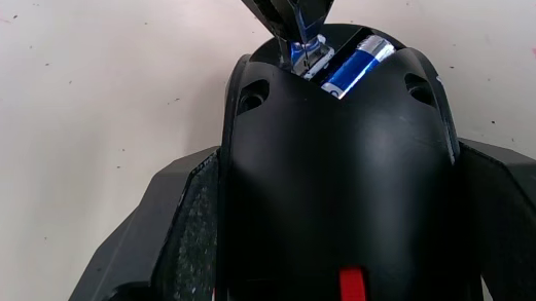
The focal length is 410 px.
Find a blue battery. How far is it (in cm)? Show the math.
Position in the image: (373, 48)
Opposite edges: (327, 91), (385, 40)
Span in pixels = sqrt((385 - 327)**2 + (91 - 40)**2) = 77 px
True span ~ 2.0 cm
Depth = focal length * true span / span in pixels = 410 * 2.0 / 77 = 10.6 cm
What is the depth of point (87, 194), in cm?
11.7
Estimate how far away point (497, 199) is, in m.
0.07
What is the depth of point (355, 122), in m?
0.09
